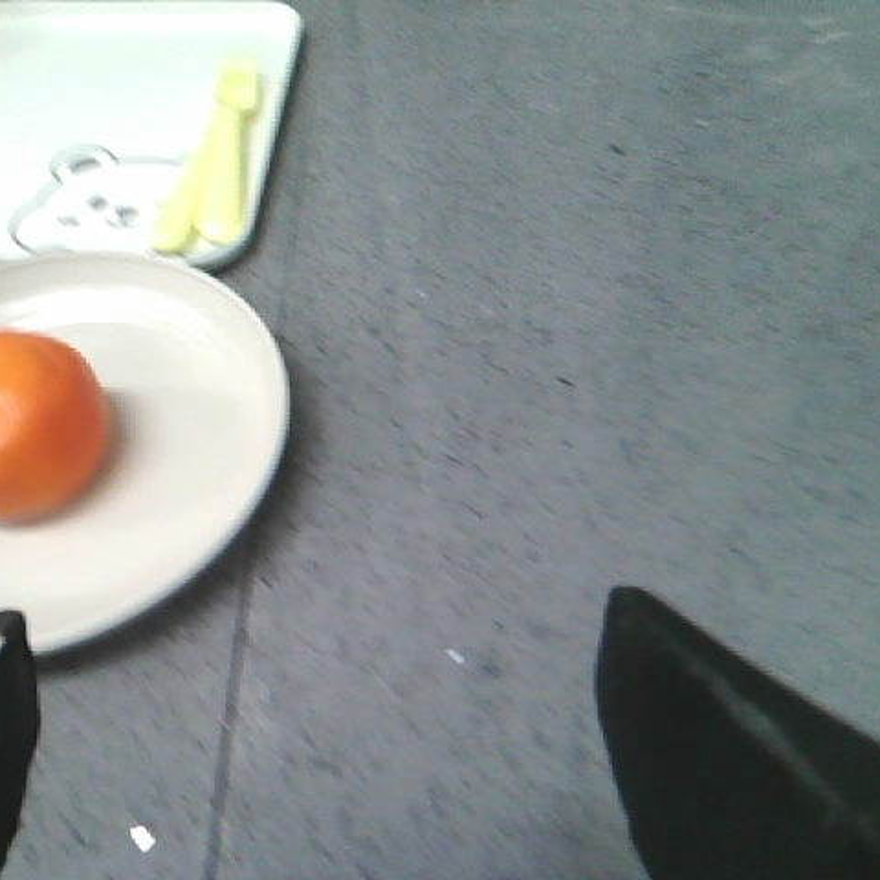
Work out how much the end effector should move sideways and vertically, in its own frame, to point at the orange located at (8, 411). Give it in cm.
Left 10.7 cm / down 3.6 cm
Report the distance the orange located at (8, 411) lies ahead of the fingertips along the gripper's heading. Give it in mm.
197 mm
